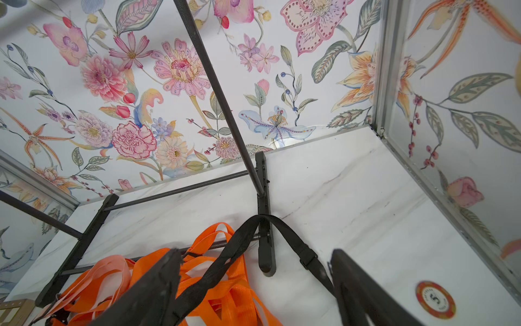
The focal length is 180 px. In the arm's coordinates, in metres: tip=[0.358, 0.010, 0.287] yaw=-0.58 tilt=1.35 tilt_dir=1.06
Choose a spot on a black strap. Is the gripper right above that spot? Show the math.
Black strap: pixel (190, 298)
Where the gripper would land: below the image
Gap right in the image ~ -0.162 m
Gap up in the image ~ 0.042 m
Image right, in the arm's axes = (cos(yaw), sin(yaw)) = (cos(-0.58), sin(-0.58)) = (0.836, -0.548)
Image up, in the arm's axes = (-sin(yaw), cos(yaw)) = (0.548, 0.836)
Move = gap right * image right + gap up * image up = -0.162 * (0.836, -0.548) + 0.042 * (0.548, 0.836) = (-0.112, 0.124) m
New position = tip + move = (0.358, 0.010) + (-0.112, 0.124) = (0.246, 0.134) m
Distance to move = sqrt((-0.112)**2 + 0.124**2) = 0.167 m
Lined up (within 0.02 m)? 0.167 >= 0.02, so no
